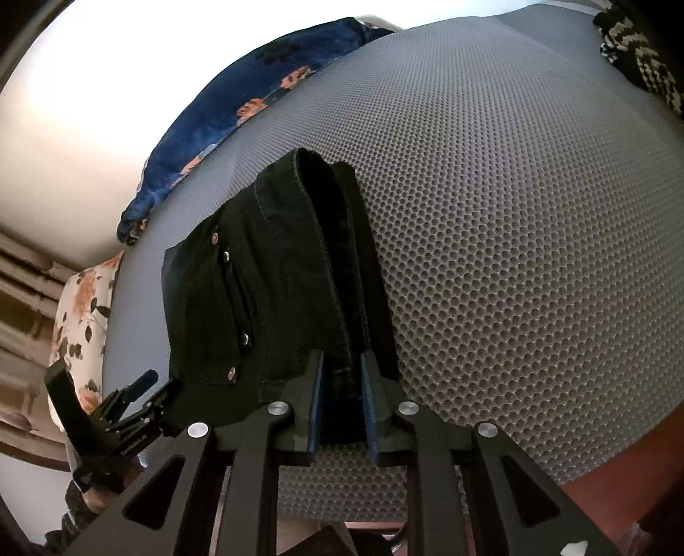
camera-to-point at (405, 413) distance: 7.5 cm
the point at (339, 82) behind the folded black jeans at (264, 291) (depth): 13.6 cm
